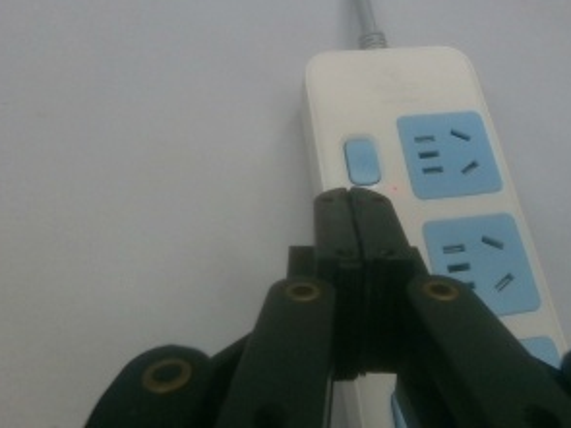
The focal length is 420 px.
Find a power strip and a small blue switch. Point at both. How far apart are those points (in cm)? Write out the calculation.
Power strip: at (401, 136), depth ≈ 15.6 cm
Small blue switch: at (360, 152), depth ≈ 15.2 cm
Difference in the image plane ≈ 1.7 cm
Depth difference = 15.6 - 15.2 = 0.4 cm
Total distance = sqrt(difference in the image plane^2 + depth difference^2) = sqrt(1.7^2 + 0.4^2) = 1.7 cm
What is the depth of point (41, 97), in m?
0.181
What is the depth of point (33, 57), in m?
0.188
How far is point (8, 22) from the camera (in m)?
0.193
